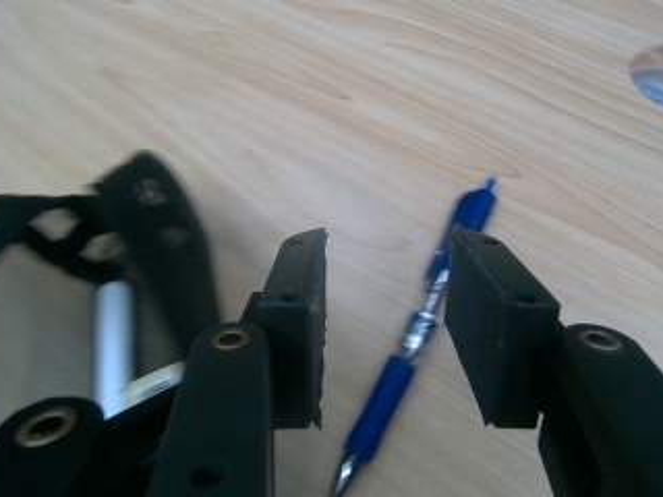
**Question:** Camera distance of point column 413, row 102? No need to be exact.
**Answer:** From the viewpoint of this photo, point column 413, row 102 is 24 cm away.

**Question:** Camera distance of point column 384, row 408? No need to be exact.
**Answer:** From the viewpoint of this photo, point column 384, row 408 is 16 cm away.

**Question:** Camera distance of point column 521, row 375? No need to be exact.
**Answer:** From the viewpoint of this photo, point column 521, row 375 is 7 cm away.

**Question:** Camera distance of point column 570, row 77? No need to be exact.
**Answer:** From the viewpoint of this photo, point column 570, row 77 is 24 cm away.

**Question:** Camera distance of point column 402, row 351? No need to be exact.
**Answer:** From the viewpoint of this photo, point column 402, row 351 is 17 cm away.

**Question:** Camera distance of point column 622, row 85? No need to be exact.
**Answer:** From the viewpoint of this photo, point column 622, row 85 is 23 cm away.

